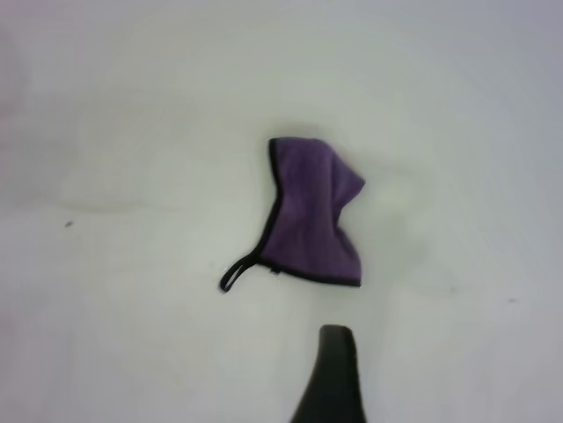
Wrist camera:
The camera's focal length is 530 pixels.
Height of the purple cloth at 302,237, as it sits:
27 millimeters
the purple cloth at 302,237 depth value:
498 millimeters
